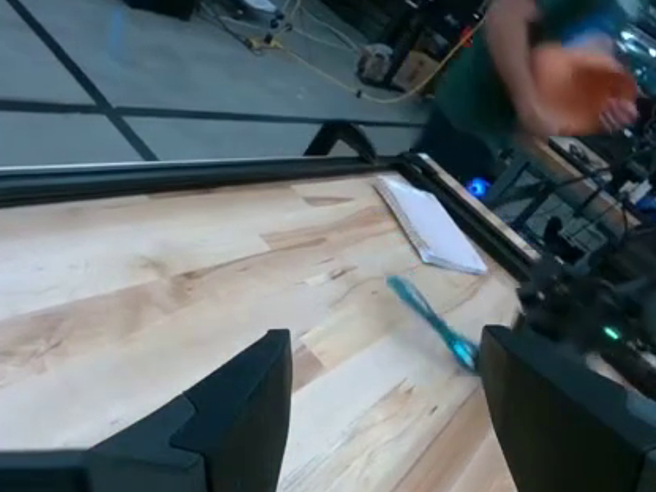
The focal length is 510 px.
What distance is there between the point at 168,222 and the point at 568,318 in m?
0.379

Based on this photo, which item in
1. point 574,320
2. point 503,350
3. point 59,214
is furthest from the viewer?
point 574,320

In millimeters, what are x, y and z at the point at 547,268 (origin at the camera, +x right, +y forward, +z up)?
(217, 498, -22)

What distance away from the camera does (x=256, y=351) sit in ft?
0.299

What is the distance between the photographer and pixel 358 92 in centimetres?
441.6

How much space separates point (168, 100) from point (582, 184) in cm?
188.7

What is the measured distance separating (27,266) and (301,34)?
4913mm

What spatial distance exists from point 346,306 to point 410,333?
0.077 m

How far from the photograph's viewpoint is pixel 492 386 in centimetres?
9.7

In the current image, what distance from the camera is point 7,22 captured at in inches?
89.36

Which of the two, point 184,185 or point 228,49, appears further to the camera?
point 228,49

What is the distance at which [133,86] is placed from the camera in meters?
2.430

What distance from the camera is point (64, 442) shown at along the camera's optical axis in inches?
10.79

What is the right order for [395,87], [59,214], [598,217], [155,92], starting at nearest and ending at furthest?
[59,214]
[598,217]
[155,92]
[395,87]

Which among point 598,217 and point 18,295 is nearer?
point 18,295

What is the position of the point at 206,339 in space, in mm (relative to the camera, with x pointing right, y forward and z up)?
(-90, 381, -70)

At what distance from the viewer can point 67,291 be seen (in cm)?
35.0

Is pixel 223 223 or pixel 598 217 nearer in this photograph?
pixel 223 223

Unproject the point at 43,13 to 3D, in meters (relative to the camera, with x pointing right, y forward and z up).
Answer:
(-1.373, 2.512, 1.122)

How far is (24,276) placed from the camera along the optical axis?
342mm

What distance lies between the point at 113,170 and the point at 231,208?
0.402ft

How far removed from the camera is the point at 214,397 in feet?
0.235

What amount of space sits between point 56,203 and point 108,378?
167 millimetres
